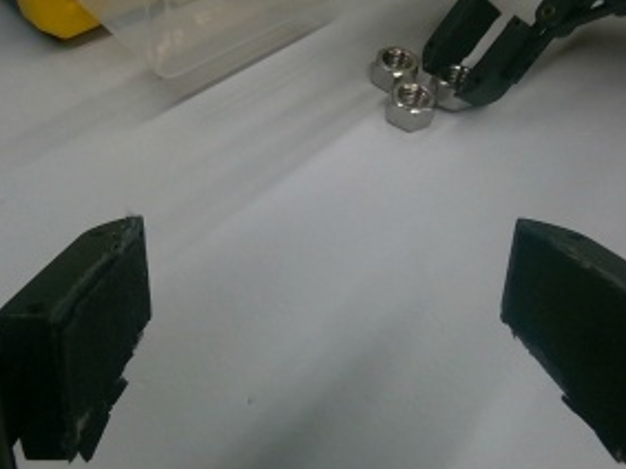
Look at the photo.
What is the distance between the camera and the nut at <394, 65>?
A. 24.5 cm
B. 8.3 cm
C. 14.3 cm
A.
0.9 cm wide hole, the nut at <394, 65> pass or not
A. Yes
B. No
B.
